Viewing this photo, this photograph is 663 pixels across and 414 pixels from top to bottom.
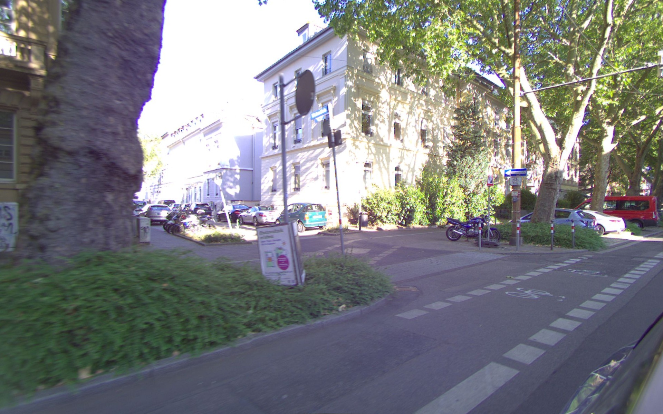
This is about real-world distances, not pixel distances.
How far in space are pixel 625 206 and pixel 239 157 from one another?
119 feet

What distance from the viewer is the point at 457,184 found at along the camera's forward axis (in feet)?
74.8

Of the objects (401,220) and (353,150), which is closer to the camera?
(401,220)

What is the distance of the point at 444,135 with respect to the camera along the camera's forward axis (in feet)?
98.1

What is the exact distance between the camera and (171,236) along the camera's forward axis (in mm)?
14580

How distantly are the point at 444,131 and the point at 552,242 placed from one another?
18.3 meters

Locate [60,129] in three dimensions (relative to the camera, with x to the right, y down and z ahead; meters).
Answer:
(-2.86, -0.76, 3.68)

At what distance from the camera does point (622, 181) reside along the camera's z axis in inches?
2659

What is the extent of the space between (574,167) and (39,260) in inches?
2754

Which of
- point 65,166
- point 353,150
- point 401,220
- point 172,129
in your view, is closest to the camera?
point 65,166

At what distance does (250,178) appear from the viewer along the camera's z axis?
41273mm

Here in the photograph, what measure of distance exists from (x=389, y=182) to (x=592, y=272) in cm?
1690

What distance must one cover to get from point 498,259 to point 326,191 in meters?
14.3

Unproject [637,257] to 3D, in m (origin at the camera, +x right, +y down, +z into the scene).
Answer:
(9.01, 1.53, 9.95)

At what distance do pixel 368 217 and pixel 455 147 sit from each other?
979 centimetres

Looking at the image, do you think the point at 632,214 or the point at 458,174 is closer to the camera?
the point at 458,174

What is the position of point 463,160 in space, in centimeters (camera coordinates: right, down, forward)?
(999, -304, 2514)

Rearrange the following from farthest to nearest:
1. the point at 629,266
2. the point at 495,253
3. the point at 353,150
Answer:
1. the point at 353,150
2. the point at 495,253
3. the point at 629,266

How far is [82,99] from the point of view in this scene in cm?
379

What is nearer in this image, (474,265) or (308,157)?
(474,265)

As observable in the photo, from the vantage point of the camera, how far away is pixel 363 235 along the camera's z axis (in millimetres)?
15826

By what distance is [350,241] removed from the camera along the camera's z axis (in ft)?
45.1

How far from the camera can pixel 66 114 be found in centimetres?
374
